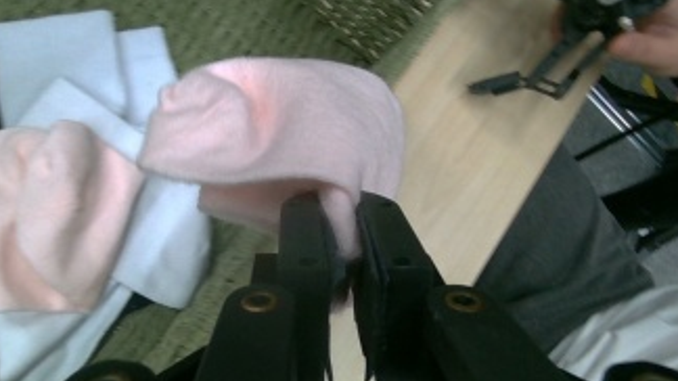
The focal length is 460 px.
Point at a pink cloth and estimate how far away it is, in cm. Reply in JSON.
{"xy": [51, 193], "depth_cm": 21.7}
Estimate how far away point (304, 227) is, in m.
0.093
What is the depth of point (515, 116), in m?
0.394
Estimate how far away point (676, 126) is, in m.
1.429
